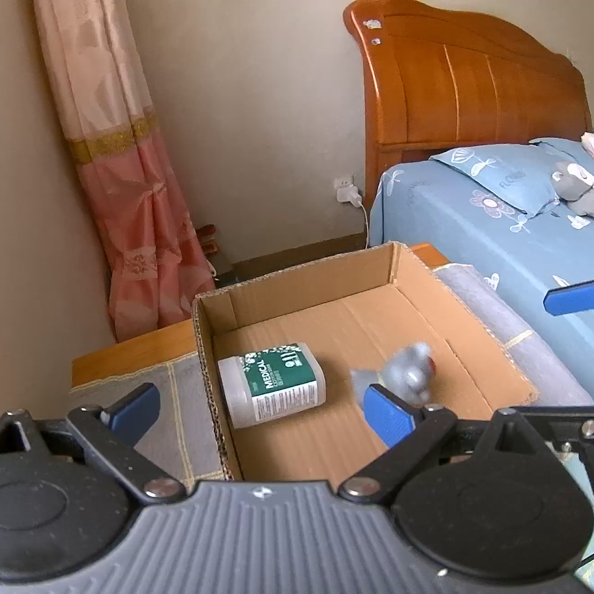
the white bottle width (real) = 8 centimeters
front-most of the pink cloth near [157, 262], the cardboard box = the cardboard box
